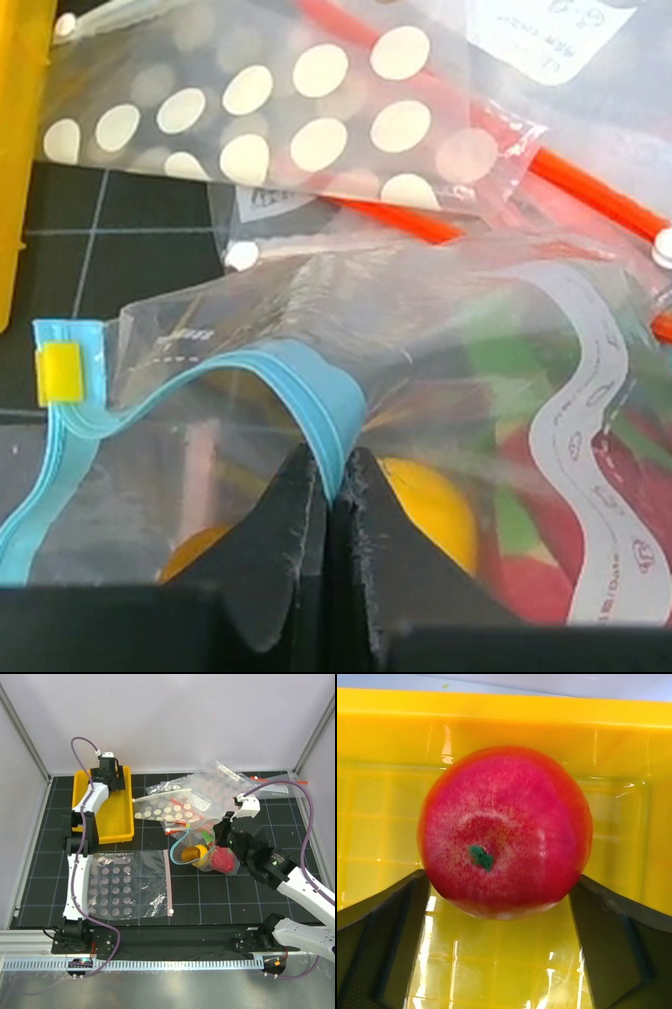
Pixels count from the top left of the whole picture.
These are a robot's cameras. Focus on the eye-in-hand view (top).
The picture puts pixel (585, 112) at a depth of 0.413m.
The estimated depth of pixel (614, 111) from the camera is 0.409m.
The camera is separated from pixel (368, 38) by 0.432m.
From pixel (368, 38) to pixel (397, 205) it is 0.087m.
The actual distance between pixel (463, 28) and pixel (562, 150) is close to 0.079m.
